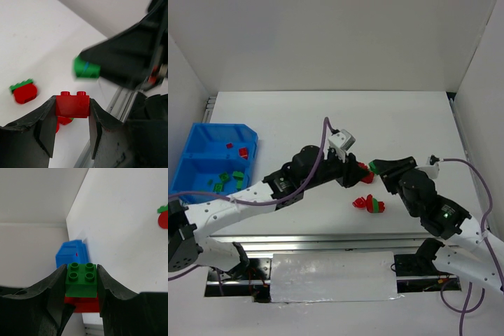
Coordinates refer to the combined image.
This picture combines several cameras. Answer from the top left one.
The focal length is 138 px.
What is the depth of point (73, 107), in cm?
13.1
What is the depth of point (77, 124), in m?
0.40
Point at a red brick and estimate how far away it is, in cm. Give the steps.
Pixel: (72, 104)
Edge pixels: (72, 95), (72, 117)
Apparent size = 117 - 95 = 22 px
Physical size ≈ 2.1 cm
Distance = focal length * physical size / apparent size = 138 * 2.1 / 22 = 13.2 cm
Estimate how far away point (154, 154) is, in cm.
2.9
